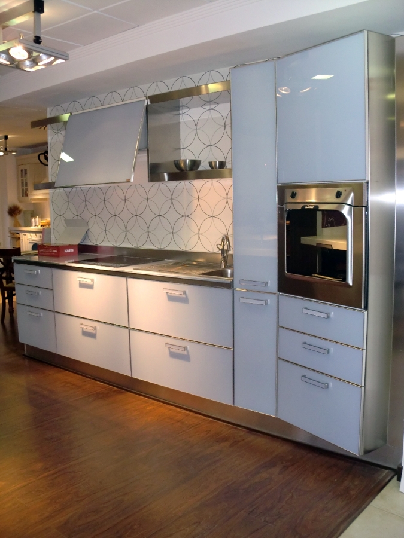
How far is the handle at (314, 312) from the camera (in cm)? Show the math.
Endpoints: (302, 310), (330, 316)
True span: about 14.2 cm
Span in pixels = sqrt((330 - 302)^2 + (316 - 310)^2) = 29 px
Focal length: about 540 px
Distance = focal length * true span / span in pixels = 540 * 14.2 / 29 = 264.4 cm
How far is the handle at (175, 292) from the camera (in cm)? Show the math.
Endpoints: (162, 291), (185, 293)
True span: about 14.5 cm
Span in pixels = sqrt((185 - 162)^2 + (293 - 291)^2) = 23 px
Distance = focal length * true span / span in pixels = 540 * 14.5 / 23 = 340.4 cm
